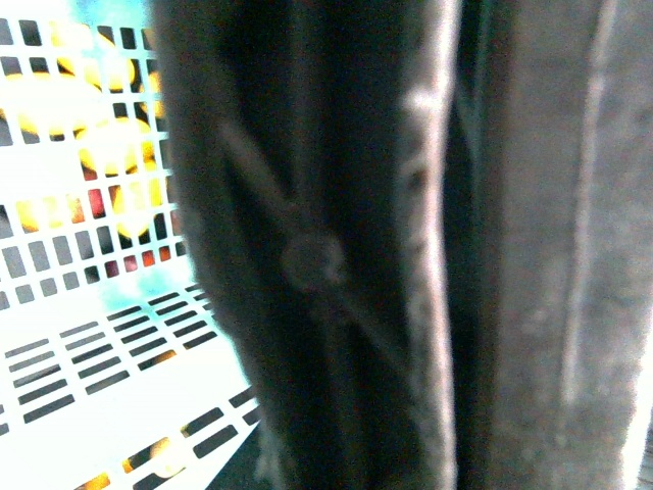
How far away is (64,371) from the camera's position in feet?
0.770

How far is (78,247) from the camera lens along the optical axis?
266mm

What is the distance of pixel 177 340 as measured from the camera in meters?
0.258

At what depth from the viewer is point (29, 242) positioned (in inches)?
9.76

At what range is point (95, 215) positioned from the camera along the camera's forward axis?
0.268 meters

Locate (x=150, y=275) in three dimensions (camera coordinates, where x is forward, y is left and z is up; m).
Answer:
(0.304, 0.131, -0.018)

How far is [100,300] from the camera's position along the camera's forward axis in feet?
0.931

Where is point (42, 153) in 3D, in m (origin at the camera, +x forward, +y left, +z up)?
(0.238, 0.168, 0.057)

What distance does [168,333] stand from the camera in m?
0.265

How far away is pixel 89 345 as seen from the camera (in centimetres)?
25.6

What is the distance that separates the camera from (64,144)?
24.5cm
